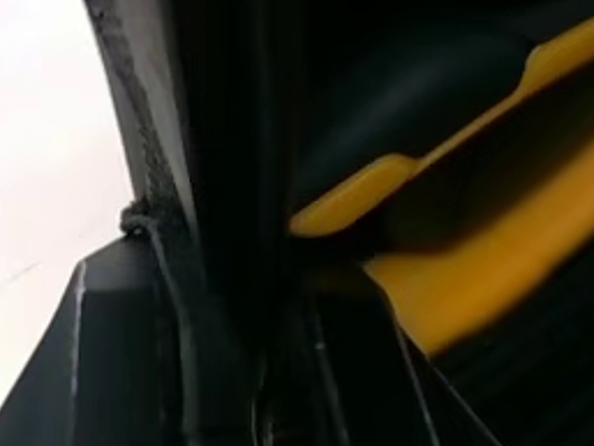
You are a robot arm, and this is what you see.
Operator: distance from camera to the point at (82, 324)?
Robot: approximately 7.1 centimeters
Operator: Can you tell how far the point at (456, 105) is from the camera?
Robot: approximately 8.8 centimeters
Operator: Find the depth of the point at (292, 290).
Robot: approximately 7.6 centimeters
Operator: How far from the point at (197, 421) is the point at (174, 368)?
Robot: approximately 0.5 centimeters
